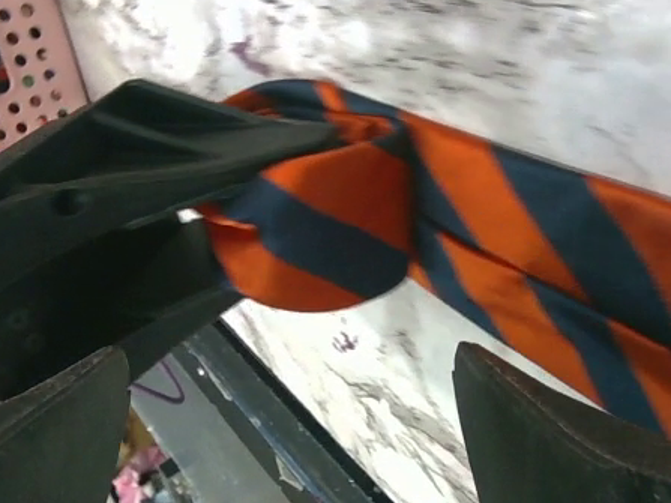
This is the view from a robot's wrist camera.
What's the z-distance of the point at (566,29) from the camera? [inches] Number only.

5.2

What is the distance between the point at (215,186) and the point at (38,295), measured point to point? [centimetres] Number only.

6.7

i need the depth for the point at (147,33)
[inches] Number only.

12.3

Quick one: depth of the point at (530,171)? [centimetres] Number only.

15.0

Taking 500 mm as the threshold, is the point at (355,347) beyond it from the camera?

No.

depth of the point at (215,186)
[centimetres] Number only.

17.4

